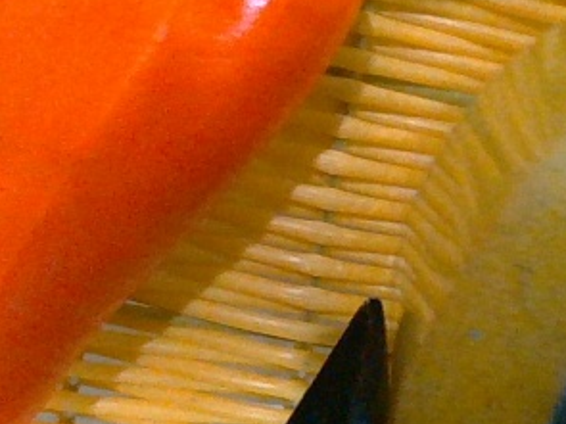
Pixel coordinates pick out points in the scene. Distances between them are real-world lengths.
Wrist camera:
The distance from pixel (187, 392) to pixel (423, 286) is 7 centimeters.
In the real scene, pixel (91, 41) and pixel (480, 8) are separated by 6 centimeters, point to point.
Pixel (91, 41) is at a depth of 9 centimeters.
